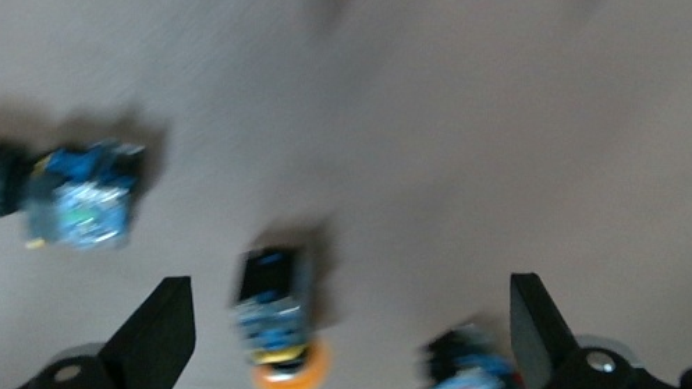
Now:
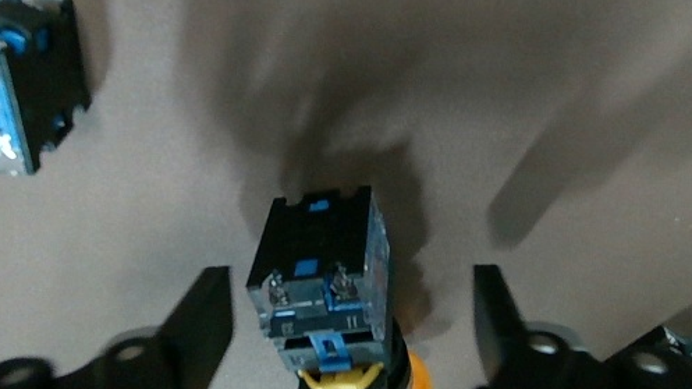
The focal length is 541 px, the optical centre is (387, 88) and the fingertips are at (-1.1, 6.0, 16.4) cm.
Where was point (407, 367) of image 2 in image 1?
[316, 345]
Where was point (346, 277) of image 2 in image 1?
[286, 299]
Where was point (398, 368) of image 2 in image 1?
[311, 346]
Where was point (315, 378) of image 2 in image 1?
[263, 352]
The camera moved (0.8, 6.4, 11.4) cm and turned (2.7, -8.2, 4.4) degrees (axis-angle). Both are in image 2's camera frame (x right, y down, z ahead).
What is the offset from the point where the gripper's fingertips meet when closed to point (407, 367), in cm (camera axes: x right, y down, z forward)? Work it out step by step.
In image 1: (316, 345)
Lens distortion: small
With the camera's turn undone = (316, 345) rotated by (-2.7, 8.2, -4.4) degrees = (414, 377)
Parallax in y = 377 - 367 = 10 px
Pixels from centre = 377 - 88 = 289 px
Depth = (focal length · move down - pixels from centre · move ahead) / parallax = (541 · 6.4 - 289 · 11.4) / 10 = (3462.4 - 3294.6) / 10 = 167.8 / 10 = 16.8 cm
Right of the camera = (x - centre x) · depth / focal length = (407 - 387) · 16.8 / 541 = 0.6 cm
Down from the camera = (y - centre y) · depth / focal length = (367 - 88) · 16.8 / 541 = 8.7 cm
From the fingertips = (right, down, depth) - fingertips = (0.6, 8.7, 16.8) - (-1.1, 6.0, 16.4) = (1.7, 2.7, 0.4) cm
Between the fingers? no
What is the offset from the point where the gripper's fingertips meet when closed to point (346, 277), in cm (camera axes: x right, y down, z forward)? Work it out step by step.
In image 1: (286, 299)
Lens distortion: small
With the camera's turn undone = (286, 299) rotated by (-2.7, 8.2, -4.4) degrees = (381, 330)
Parallax in y = 330 - 277 = 53 px
Pixels from centre = 330 - 88 = 242 px
Depth = (focal length · move down - pixels from centre · move ahead) / parallax = (541 · 6.4 - 242 · 11.4) / 53 = (3462.4 - 2758.8) / 53 = 703.6 / 53 = 13.3 cm
Right of the camera = (x - centre x) · depth / focal length = (346 - 387) · 13.3 / 541 = -1.0 cm
Down from the camera = (y - centre y) · depth / focal length = (277 - 88) · 13.3 / 541 = 4.6 cm
From the fingertips = (right, down, depth) - fingertips = (-1.0, 4.6, 13.3) - (-1.1, 6.0, 16.4) = (0.1, -1.4, -3.1) cm
Between the fingers? maybe
